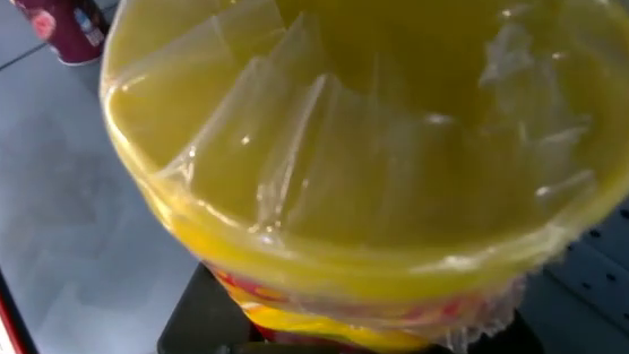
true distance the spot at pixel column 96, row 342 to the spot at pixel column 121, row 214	9.3 cm.
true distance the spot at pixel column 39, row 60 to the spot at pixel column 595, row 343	53.4 cm.
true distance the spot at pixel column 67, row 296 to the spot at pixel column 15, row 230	8.0 cm.
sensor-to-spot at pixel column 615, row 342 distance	22.6 cm.
